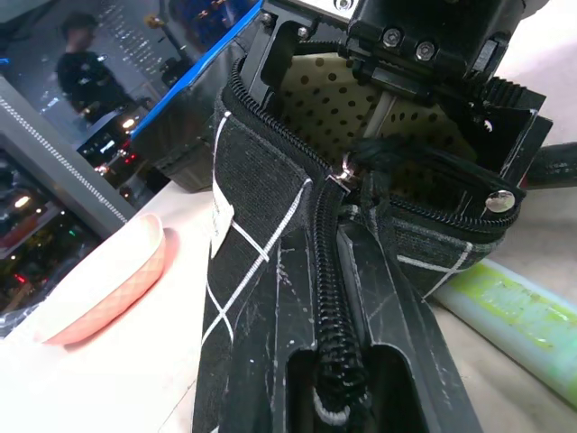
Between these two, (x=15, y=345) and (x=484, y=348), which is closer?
(x=484, y=348)

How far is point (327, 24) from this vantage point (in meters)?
0.12

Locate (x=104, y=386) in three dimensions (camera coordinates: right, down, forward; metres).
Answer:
(-0.148, 0.134, 0.282)

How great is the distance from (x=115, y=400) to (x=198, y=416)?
0.440ft

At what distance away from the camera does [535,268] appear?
14.1 cm

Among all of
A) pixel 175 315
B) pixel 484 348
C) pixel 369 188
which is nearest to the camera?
pixel 369 188

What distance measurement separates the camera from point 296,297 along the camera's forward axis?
64 millimetres

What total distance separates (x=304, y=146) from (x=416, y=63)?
41 mm

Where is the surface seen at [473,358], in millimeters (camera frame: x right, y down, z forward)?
(68, 52, 130)

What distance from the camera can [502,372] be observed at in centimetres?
12.2

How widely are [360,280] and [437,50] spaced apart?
0.236 ft

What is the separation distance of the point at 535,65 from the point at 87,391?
1.411 ft

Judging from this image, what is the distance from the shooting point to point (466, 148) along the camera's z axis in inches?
5.17

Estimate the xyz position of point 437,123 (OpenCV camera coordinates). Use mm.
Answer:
(53, -35, 127)

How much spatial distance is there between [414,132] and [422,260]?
0.159 ft

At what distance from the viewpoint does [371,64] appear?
0.12 metres

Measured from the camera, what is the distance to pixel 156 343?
0.931ft

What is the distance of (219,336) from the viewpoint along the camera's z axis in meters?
0.15

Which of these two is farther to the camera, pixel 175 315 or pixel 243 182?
pixel 175 315

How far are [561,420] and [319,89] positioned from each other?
0.13m

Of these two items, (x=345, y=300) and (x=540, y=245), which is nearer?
(x=345, y=300)

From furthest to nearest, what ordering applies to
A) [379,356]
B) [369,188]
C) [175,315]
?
1. [175,315]
2. [369,188]
3. [379,356]

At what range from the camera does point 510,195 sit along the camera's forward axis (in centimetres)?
10.3
